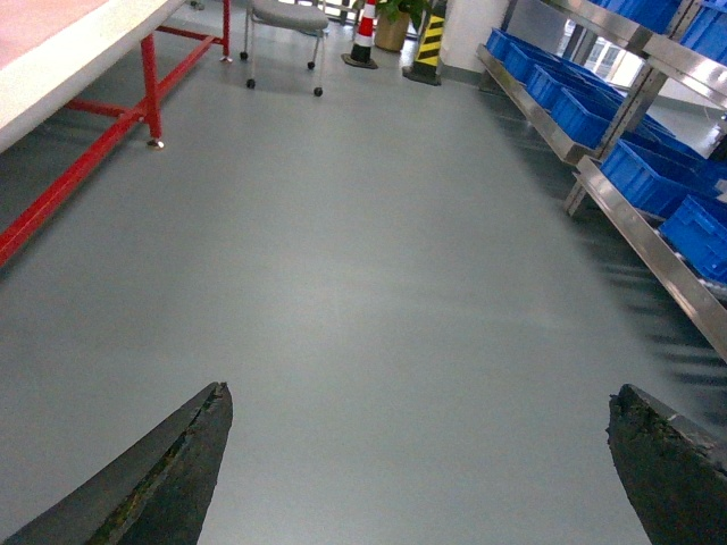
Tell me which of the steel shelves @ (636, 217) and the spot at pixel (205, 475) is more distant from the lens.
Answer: That's the steel shelves @ (636, 217).
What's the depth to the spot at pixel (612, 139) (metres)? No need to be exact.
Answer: Looks like 2.3 metres.
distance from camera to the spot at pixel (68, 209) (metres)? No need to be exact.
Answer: 1.7 metres, roughly.
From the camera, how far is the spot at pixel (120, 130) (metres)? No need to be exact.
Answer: Roughly 1.9 metres from the viewpoint.
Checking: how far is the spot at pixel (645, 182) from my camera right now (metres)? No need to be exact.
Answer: Roughly 1.9 metres from the viewpoint.
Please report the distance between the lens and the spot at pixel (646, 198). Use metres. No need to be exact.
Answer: Around 1.9 metres.
